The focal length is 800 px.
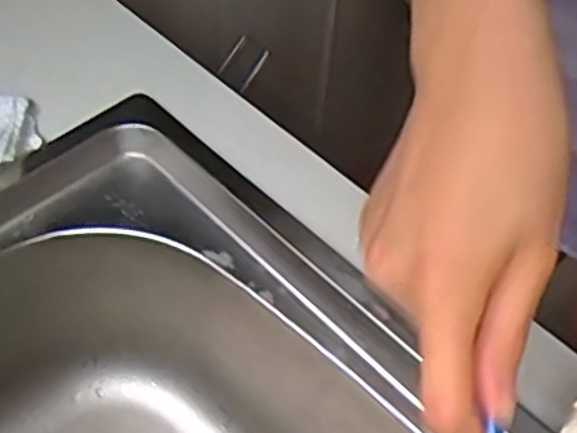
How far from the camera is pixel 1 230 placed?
1.577 ft

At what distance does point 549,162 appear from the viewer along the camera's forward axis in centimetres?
31.3

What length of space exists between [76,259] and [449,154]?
11.06 inches

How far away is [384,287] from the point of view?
32.2 cm

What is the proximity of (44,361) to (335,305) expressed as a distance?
9.08 inches

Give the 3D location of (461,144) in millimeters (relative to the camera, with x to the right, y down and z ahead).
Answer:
(63, -27, 315)

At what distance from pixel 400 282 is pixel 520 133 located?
0.069 meters

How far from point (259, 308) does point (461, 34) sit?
0.204 metres

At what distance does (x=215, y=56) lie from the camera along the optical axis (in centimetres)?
90.0

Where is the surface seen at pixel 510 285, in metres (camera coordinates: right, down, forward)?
(0.081, 0.026, 0.314)

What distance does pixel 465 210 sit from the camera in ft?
1.013

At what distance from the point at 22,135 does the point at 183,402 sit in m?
0.227

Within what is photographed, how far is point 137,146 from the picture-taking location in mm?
520

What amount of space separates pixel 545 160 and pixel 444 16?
0.068 m

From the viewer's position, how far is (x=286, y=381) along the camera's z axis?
484mm

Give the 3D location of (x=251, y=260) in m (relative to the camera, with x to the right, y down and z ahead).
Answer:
(-0.023, 0.026, 0.477)

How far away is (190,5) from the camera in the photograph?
844mm

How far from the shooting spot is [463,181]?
312mm
